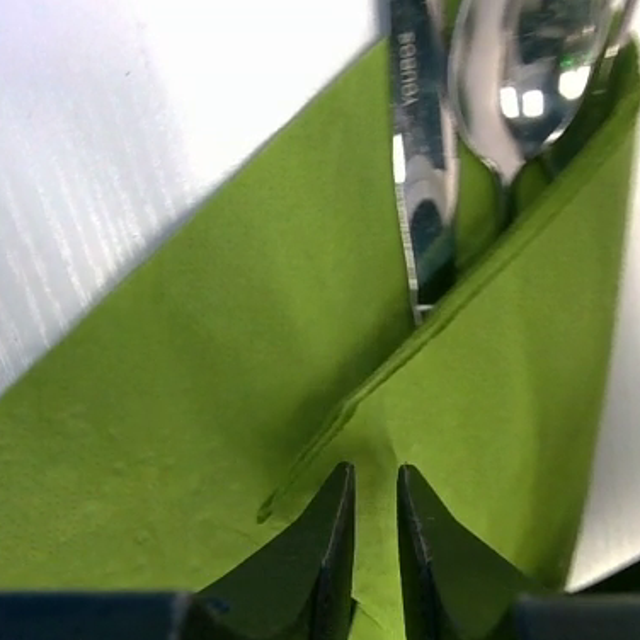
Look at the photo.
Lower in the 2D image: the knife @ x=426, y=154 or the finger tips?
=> In the 2D image, the finger tips appear lower than the knife @ x=426, y=154.
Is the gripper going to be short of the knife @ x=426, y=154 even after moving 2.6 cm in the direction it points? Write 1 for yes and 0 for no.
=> 1
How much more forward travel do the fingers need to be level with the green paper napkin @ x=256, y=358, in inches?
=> 0.9 in from the fingertips.
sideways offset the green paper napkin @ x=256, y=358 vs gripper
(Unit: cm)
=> About 2.6 cm to the left.
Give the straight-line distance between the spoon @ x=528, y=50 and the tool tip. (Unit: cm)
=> My estimate: 10.1 cm.
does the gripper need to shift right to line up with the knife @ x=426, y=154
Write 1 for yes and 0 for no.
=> 1
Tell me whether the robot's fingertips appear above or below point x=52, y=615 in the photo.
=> The robot's fingertips appear above point x=52, y=615 in the photo.
